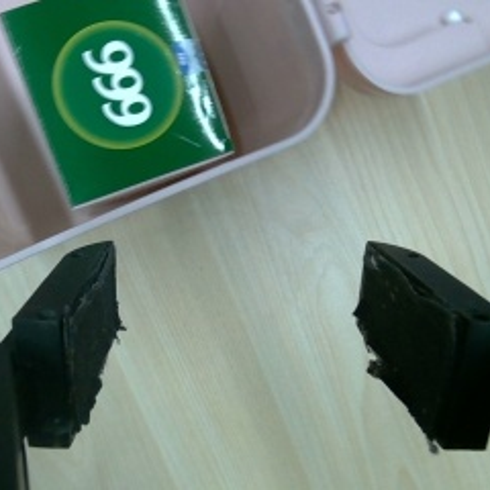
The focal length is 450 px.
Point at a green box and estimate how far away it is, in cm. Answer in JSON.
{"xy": [109, 54], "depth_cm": 18.7}
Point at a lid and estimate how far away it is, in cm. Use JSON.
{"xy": [421, 41], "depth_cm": 18.8}
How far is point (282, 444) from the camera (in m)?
0.293
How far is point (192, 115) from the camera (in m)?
0.194
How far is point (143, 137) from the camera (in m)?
0.190
